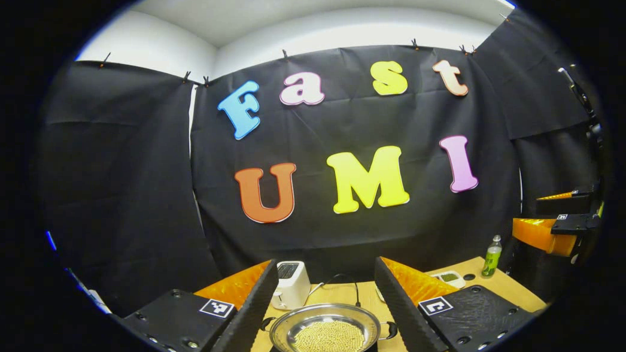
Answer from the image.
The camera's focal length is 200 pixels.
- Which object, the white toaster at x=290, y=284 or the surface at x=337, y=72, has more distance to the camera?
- The surface at x=337, y=72.
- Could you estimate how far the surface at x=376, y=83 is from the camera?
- 80.9 cm.
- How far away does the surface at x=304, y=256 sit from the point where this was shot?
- 80.2 cm.
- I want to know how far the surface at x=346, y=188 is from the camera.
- 80.1 cm.
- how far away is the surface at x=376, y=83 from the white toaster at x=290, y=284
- 103.6 cm.
